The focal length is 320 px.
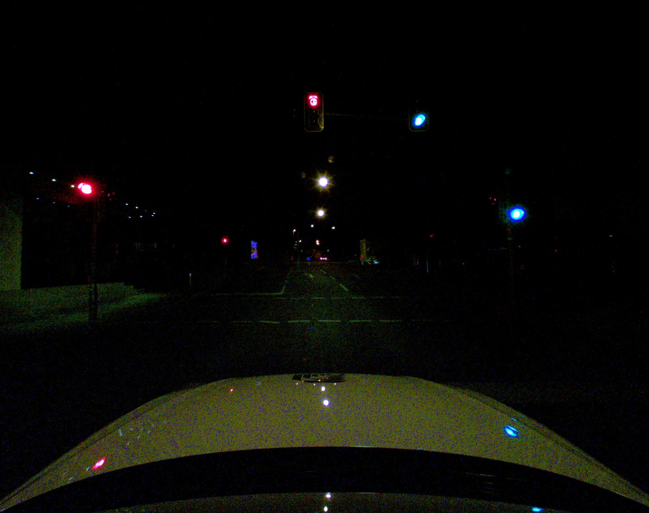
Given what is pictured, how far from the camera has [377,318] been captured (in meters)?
7.64

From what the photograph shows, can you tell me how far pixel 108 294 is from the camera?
1013cm

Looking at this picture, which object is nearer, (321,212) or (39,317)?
(39,317)

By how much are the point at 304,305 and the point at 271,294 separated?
3.22 meters

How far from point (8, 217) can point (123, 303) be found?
3.69 meters

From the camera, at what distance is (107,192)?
7473mm

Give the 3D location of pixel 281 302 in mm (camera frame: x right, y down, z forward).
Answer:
(-1377, 1455, 10390)

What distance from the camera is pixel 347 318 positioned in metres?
7.62

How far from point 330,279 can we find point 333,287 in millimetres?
4942

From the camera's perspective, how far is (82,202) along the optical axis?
775 centimetres

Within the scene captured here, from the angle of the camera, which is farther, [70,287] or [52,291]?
[70,287]

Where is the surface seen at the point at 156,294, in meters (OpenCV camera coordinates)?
(-6.15, 1.39, 11.67)

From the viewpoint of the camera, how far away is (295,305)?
9.61m

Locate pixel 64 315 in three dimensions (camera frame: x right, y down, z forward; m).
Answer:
(-6.48, 1.44, 7.86)

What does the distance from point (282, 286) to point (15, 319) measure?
970 centimetres

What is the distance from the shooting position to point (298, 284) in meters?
16.4

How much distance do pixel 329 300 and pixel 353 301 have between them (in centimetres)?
80

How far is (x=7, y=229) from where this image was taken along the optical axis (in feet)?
22.4

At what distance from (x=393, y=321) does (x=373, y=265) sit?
24.7 meters

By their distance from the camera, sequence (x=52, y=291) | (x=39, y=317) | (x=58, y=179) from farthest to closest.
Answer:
(x=52, y=291)
(x=39, y=317)
(x=58, y=179)

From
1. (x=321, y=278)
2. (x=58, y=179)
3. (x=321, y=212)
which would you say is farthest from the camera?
(x=321, y=212)

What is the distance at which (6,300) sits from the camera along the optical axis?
6785mm
